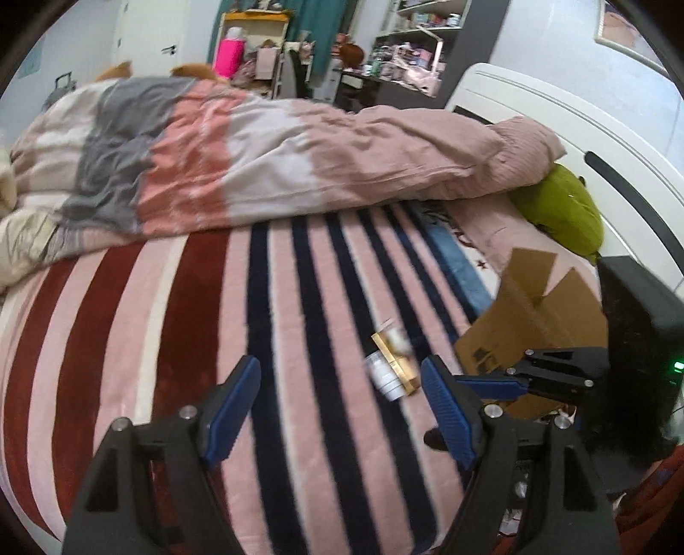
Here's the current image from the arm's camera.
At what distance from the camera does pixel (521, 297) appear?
0.204 meters
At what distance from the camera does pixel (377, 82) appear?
1.077 meters
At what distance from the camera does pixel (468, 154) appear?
0.432 meters
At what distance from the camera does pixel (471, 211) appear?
0.569 meters
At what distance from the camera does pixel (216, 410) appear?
0.074 meters
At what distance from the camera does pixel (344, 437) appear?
0.236 meters
